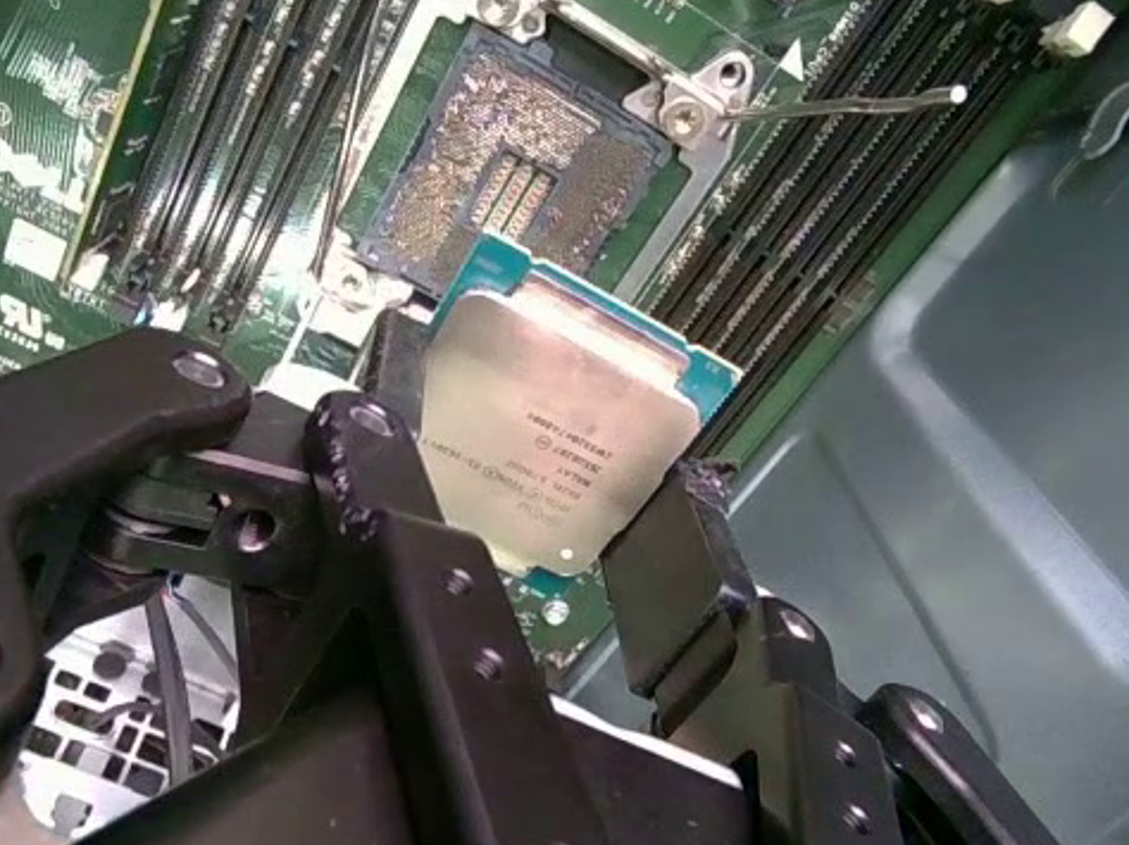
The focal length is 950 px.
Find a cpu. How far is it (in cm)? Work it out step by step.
Position in the image: (575, 412)
Endpoints: (424, 355), (655, 487)
Size in pixels = sqrt((655 - 424)^2 + (487 - 355)^2) = 266 px
Actual size: about 4.2 cm
Distance from the camera = focal length * actual size / size in pixels = 950 * 4.2 / 266 = 15.0 cm
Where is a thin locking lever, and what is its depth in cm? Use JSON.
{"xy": [868, 105], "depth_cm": 15.6}
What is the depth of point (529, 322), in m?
0.135
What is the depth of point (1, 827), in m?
0.061
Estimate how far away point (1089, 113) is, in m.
0.194
